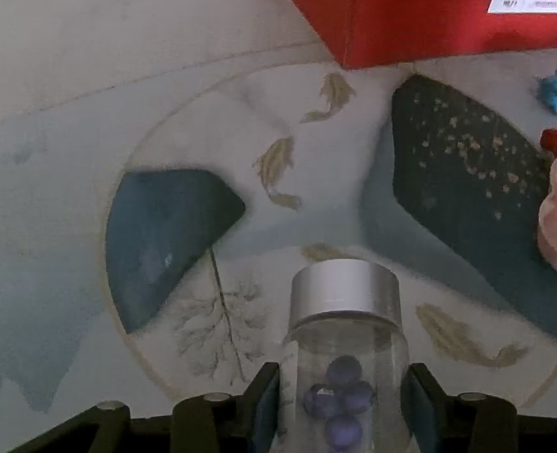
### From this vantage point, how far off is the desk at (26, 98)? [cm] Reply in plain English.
The estimated depth of the desk at (26, 98) from the camera is 31 centimeters.

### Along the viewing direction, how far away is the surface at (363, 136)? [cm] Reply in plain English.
The surface at (363, 136) sits 27 centimeters from the camera.

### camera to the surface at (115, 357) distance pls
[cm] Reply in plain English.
The surface at (115, 357) is at a depth of 19 centimeters.

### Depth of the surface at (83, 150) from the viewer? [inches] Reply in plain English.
The surface at (83, 150) appears at a camera distance of 11 inches.

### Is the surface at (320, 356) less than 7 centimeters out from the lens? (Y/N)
N

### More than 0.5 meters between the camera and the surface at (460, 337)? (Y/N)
N

